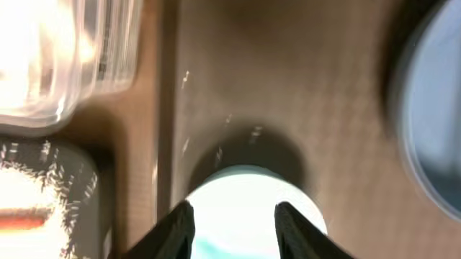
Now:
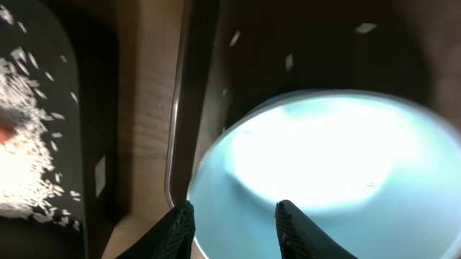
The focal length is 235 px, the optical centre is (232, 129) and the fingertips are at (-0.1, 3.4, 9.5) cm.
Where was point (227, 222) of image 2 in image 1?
out of view
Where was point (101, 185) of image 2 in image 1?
[108, 251]
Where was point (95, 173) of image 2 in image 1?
[104, 243]
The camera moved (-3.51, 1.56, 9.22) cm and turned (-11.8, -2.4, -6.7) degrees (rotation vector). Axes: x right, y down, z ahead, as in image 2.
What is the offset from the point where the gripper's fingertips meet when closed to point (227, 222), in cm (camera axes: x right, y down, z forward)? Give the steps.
In image 1: out of view, so can't triangulate
Depth ≈ 13.9 cm
Right of the camera = (x − centre x) × depth ÷ focal length = (227 − 232) × 13.9 ÷ 235 = -0.3 cm
Down from the camera = (y − centre y) × depth ÷ focal length = (222 − 129) × 13.9 ÷ 235 = 5.5 cm
Offset = (right, down, depth) − fingertips = (-0.3, 5.5, 13.9) − (-0.1, 3.4, 9.5) = (-0.2, 2.1, 4.4) cm
If I closed now, would that point be between the fingertips? no
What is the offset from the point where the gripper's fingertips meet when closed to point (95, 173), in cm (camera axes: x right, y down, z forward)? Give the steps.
In image 1: (104, 243)
Lens distortion: small, but the shift is too small to rely on once the turn is undone
Depth ≈ 13.0 cm
Right of the camera = (x − centre x) × depth ÷ focal length = (95 − 232) × 13.0 ÷ 235 = -7.6 cm
Down from the camera = (y − centre y) × depth ÷ focal length = (173 − 129) × 13.0 ÷ 235 = 2.4 cm
Offset = (right, down, depth) − fingertips = (-7.6, 2.4, 13.0) − (-0.1, 3.4, 9.5) = (-7.5, -1.0, 3.5) cm
If I closed now, would that point be between the fingertips? no
